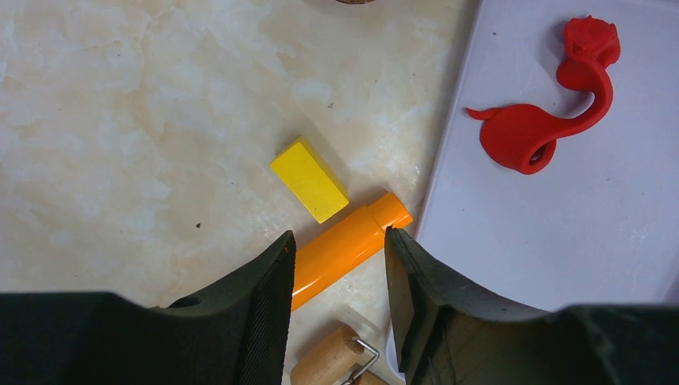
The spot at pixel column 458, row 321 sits 0.067 m from the camera.
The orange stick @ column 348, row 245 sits 0.224 m from the camera.
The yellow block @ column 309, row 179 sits 0.214 m from the camera.
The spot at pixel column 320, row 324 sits 0.276 m from the camera.
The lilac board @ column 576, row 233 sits 0.255 m from the camera.
